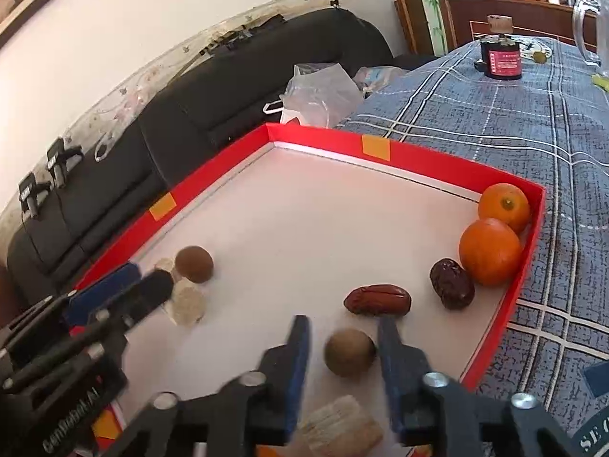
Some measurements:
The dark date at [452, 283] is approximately 1.7 centimetres in width.
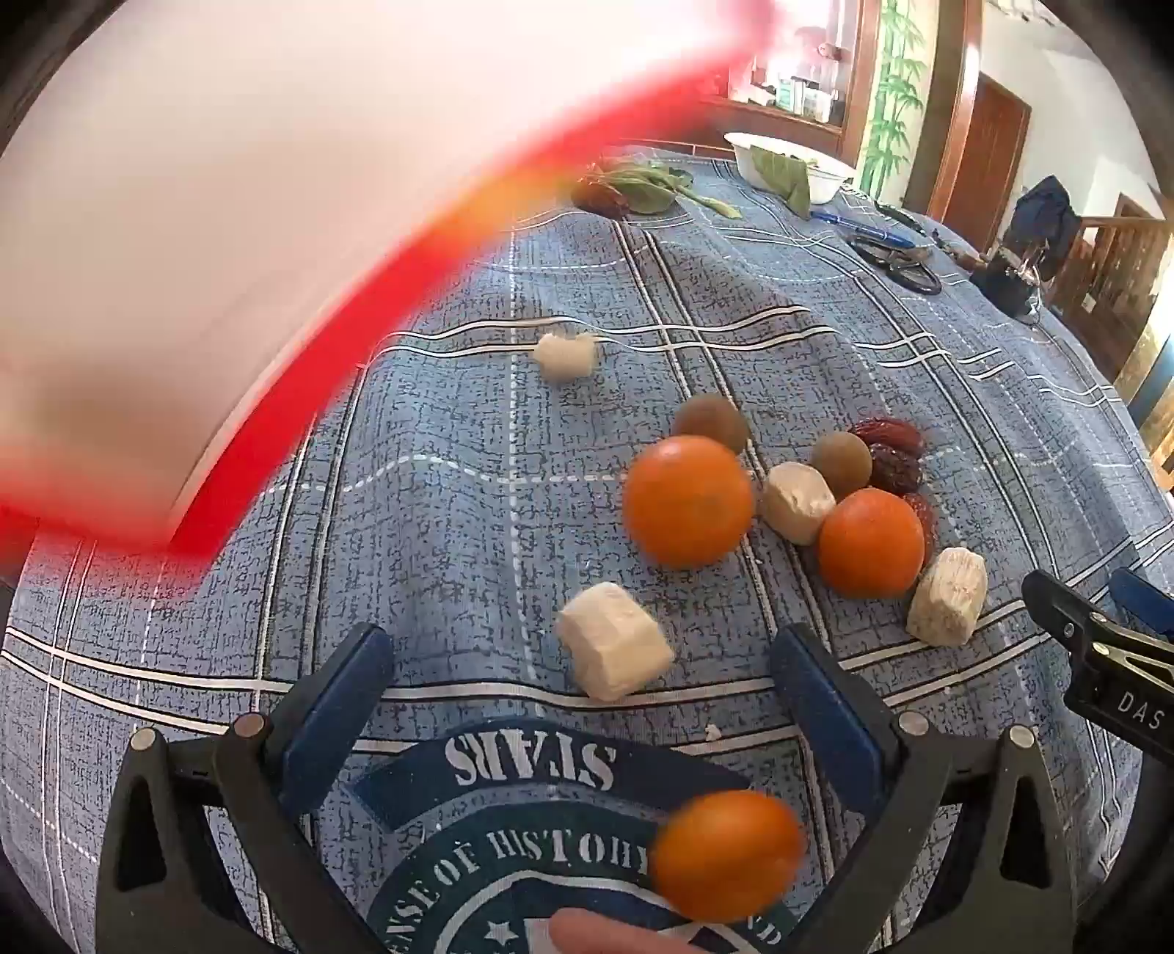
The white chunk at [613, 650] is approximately 2.0 centimetres in width.
